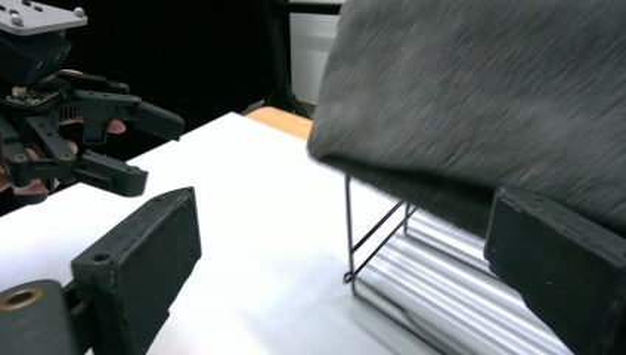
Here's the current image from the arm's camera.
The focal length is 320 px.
I'm trying to figure out how much farther back the spot at (220, 150) is than the spot at (231, 271). Any idea? Use centimetres. Tell me briefly.
23.6 centimetres behind.
In this image, is the spot at (285, 52) over 94 centimetres away from the camera? Return a boolean.
true
Which lies at the greater depth: the spot at (210, 317) or the spot at (321, 195)? Tell me briefly.
The spot at (321, 195) is the farther one.
Which one is closer up, the spot at (45, 268) or the spot at (287, 74)? Tell me briefly.
The closer one is the spot at (45, 268).
